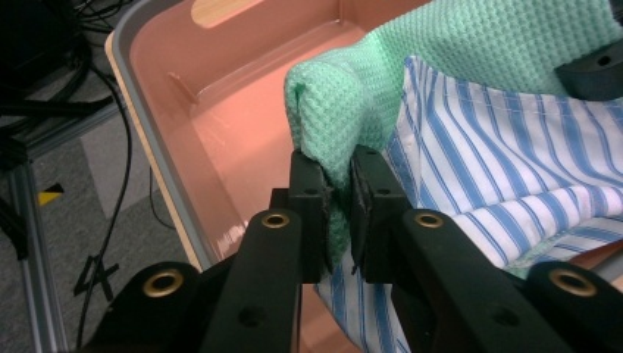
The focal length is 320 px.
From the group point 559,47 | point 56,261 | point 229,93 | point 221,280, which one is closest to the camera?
point 221,280

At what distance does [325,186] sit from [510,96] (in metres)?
0.086

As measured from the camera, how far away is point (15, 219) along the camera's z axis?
91.3 centimetres

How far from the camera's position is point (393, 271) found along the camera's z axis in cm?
7.9

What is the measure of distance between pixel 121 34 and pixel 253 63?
10.9 centimetres

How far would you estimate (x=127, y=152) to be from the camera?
1060 mm

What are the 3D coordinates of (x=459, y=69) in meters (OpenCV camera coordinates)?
(0.062, -0.045, 0.133)

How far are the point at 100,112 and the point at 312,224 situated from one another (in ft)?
4.343

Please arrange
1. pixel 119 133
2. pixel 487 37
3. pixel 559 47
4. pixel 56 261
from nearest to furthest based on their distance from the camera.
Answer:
pixel 559 47
pixel 487 37
pixel 56 261
pixel 119 133

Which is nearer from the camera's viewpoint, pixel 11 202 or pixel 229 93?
pixel 229 93

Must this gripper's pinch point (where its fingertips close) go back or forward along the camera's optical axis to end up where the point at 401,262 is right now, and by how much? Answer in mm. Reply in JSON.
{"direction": "back", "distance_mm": 39}

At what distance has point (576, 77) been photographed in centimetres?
9.2

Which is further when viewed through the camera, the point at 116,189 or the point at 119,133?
the point at 119,133

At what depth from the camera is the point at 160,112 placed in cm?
20.0

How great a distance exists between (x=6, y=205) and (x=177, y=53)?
3.406 feet

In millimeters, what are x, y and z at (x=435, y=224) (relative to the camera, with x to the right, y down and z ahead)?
(28, 11, 72)

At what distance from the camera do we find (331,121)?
0.094 metres

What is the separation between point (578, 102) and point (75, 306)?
45.11 inches

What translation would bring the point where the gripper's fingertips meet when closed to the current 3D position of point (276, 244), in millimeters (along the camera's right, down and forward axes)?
(-17, 12, -45)

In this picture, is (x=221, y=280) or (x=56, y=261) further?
(x=56, y=261)

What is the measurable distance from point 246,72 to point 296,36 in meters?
0.056

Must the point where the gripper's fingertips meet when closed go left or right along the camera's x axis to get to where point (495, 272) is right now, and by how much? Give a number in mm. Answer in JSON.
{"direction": "right", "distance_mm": 23}

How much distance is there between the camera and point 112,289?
888mm

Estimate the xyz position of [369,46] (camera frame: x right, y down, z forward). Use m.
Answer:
(0.025, -0.056, 0.136)

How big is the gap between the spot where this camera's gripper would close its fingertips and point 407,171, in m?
0.033

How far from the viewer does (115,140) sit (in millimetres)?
1085

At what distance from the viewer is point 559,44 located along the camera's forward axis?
0.309 feet
